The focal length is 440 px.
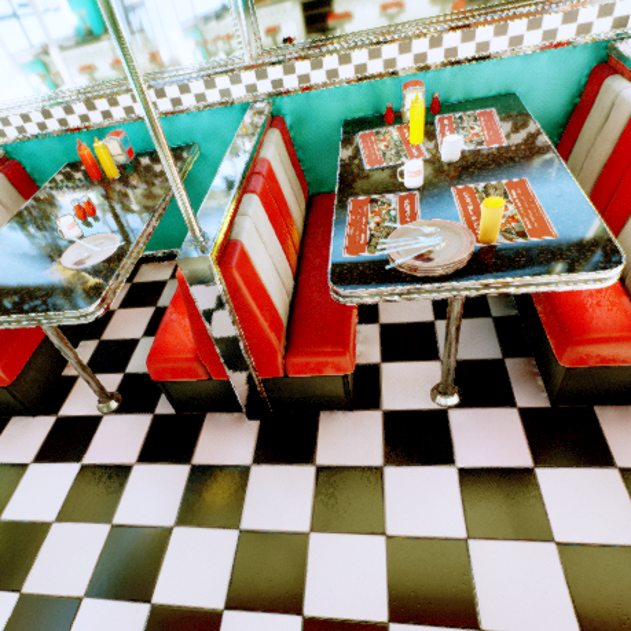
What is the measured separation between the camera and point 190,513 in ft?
6.65

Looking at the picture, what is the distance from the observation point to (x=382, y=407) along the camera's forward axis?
234cm

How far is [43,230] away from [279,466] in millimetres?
1876

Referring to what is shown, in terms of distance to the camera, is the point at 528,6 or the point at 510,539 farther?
the point at 528,6

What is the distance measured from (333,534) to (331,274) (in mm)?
1133

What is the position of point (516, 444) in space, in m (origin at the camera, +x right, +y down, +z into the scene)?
(0.94, 0.62, 2.08)

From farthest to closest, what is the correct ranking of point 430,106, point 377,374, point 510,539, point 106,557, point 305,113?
1. point 305,113
2. point 430,106
3. point 377,374
4. point 106,557
5. point 510,539

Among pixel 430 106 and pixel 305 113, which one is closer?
pixel 430 106

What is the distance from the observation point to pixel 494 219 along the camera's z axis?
1.67 metres

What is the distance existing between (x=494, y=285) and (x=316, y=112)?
1872mm

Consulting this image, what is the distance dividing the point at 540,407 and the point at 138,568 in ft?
6.81

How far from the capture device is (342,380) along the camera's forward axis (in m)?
2.19

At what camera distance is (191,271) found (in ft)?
5.63

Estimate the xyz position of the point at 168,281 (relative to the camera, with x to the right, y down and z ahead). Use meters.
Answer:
(-1.20, -0.26, 3.55)

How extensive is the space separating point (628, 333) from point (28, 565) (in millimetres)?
2906

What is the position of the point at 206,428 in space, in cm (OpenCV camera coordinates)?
(-62, 64, 240)

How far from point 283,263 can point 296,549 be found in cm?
140

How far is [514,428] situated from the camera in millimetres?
2146

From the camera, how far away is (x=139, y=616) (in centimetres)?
171

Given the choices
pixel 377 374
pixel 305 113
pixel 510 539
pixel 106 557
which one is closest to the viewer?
pixel 510 539

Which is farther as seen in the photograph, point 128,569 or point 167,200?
point 167,200

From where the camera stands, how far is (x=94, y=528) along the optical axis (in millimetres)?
2031

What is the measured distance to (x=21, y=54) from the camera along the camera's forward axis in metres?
2.83
